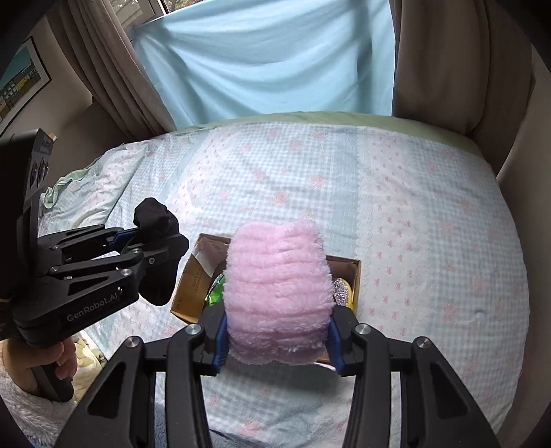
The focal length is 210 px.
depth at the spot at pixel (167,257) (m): 0.14
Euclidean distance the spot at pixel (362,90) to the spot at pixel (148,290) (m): 1.06
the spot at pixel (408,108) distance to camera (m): 0.59
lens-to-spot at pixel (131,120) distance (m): 0.90
